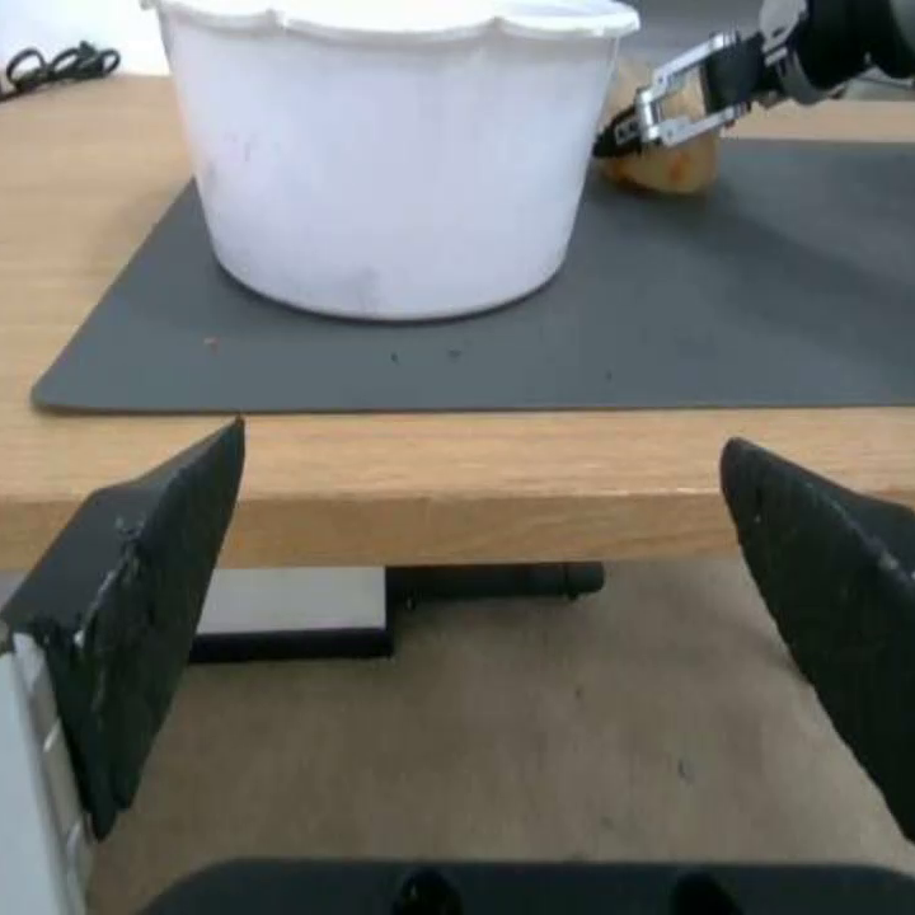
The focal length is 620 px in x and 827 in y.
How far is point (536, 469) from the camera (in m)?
0.211
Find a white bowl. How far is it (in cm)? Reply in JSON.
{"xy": [389, 148], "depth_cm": 23.3}
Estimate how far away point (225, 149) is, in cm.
25.5
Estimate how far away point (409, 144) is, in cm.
23.3
